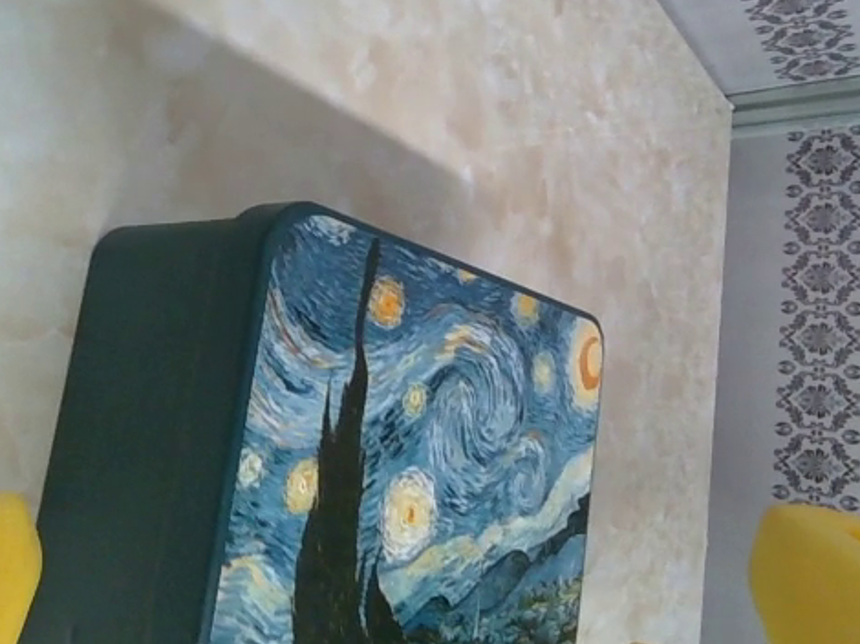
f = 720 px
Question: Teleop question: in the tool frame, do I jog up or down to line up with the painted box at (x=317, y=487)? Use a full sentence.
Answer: In the gripper frame, the vertical direction toward the painted box at (x=317, y=487) is down.

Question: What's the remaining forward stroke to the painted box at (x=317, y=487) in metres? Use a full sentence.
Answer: The along-axis distance from the fingertips to the painted box works out to 0.052 meters.

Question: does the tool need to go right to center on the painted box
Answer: Nope

